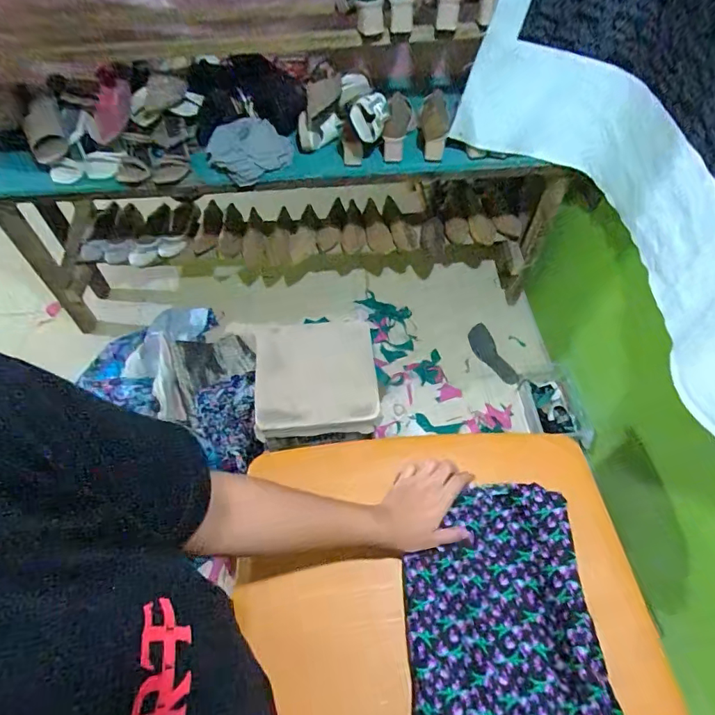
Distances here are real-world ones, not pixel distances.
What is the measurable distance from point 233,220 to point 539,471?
1.307 metres

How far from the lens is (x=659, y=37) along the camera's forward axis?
0.884 m

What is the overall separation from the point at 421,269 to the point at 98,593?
62.32 inches

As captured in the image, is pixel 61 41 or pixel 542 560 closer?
pixel 542 560

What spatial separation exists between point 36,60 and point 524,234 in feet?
4.453

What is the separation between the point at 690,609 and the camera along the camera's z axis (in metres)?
1.070

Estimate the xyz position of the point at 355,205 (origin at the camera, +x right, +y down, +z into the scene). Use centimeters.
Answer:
(-0.6, -51.5, 156.1)

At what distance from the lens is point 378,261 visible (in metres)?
1.703

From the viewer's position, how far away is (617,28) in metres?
0.920

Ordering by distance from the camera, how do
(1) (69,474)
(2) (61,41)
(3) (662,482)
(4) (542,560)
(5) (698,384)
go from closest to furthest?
(1) (69,474) < (4) (542,560) < (5) (698,384) < (2) (61,41) < (3) (662,482)

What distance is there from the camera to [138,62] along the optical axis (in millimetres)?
999

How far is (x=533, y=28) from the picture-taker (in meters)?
0.950

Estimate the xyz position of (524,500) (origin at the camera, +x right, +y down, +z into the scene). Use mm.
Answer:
(207, 177, 569)

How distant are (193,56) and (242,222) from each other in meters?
0.585

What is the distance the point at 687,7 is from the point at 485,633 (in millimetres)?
1068

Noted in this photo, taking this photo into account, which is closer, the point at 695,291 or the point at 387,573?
the point at 387,573

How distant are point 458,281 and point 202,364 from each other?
3.180 feet

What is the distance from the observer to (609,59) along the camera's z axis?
95.8 centimetres

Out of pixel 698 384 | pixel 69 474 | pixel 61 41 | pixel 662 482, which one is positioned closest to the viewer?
pixel 69 474

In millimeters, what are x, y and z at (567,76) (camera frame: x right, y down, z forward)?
(460, -618, 1012)

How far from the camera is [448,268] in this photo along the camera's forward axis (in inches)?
69.24

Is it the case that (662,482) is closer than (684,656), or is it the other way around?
(684,656)

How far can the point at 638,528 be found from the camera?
1210 mm
